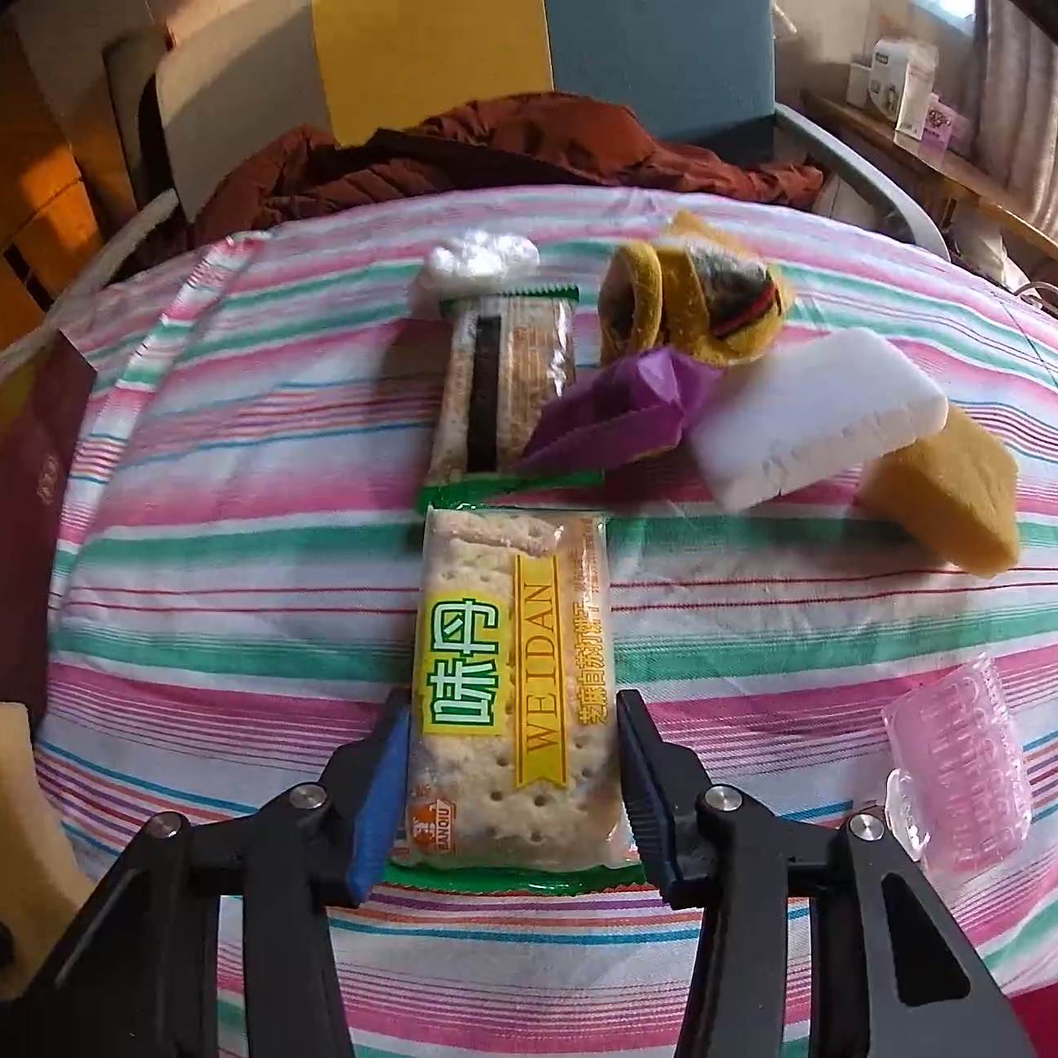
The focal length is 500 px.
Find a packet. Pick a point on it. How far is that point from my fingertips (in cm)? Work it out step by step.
Where the fingertips would meet: at (517, 707), depth ≈ 12.9 cm
Packet: at (513, 784), depth ≈ 10.2 cm
Forward = object depth - fingertip depth = 10.2 - 12.9 = -2.7 cm
Right of the fingertips ≈ -0.1 cm
Down from the fingertips ≈ 1.0 cm
Distance = √(forward² + right² + down²) = √((-2.7)² + (-0.1)² + 1.0²) = 2.9 cm
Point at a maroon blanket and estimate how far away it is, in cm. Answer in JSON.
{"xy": [291, 174], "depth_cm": 39.0}
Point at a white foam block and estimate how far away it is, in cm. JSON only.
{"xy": [806, 413], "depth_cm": 13.9}
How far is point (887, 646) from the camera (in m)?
0.14
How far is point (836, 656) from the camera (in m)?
0.14
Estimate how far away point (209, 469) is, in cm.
19.8
